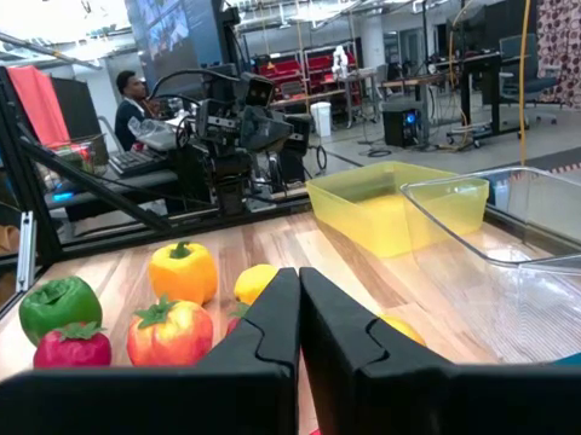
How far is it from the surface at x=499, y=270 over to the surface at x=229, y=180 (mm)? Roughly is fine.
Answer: Approximately 535 millimetres
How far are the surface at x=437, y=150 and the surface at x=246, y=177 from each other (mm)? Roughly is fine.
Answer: Approximately 4527 millimetres
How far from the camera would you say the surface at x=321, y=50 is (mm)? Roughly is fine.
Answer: Approximately 5346 millimetres
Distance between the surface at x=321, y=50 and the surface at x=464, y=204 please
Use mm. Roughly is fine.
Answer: Approximately 5286 millimetres
